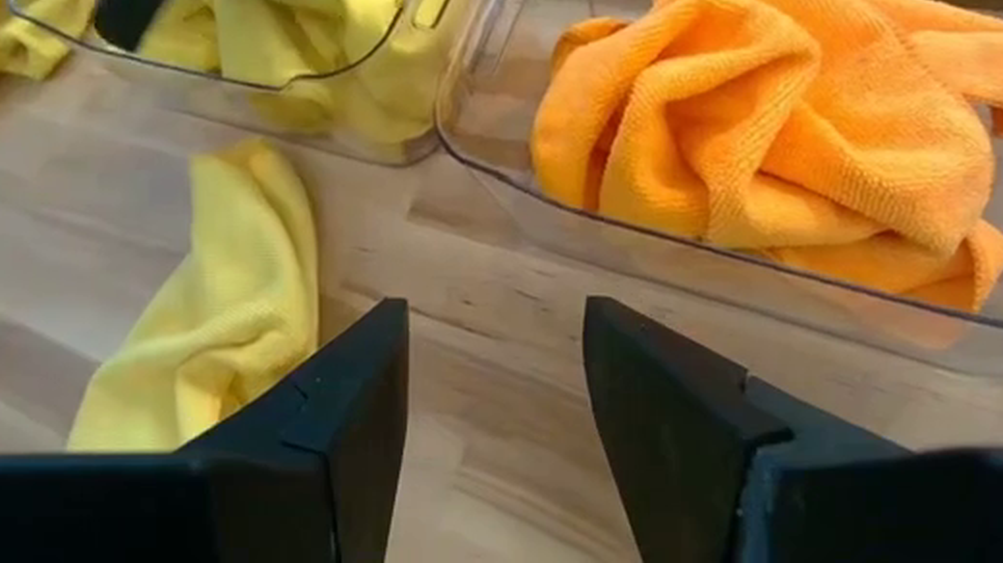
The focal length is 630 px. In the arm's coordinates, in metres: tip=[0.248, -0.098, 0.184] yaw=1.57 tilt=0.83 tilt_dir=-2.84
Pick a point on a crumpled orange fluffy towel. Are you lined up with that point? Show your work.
Crumpled orange fluffy towel: pixel (782, 89)
Going straight down, the gripper lands at: (604, 429)
Gap right in the image ~ 0.080 m
Gap up in the image ~ 0.104 m
Image right, in the arm's axes = (cos(yaw), sin(yaw)) = (cos(1.57), sin(1.57)) = (0.001, 1.000)
Image up, in the arm's axes = (-sin(yaw), cos(yaw)) = (-1.000, 0.001)
Move = gap right * image right + gap up * image up = 0.080 * (0.001, 1.000) + 0.104 * (-1.000, 0.001) = (-0.104, 0.080) m
New position = tip + move = (0.248, -0.098) + (-0.104, 0.080) = (0.144, -0.018) m
Length of the move = sqrt((-0.104)**2 + 0.080**2) = 0.131 m
Lined up (within 0.02 m)? 0.131 >= 0.02, so no
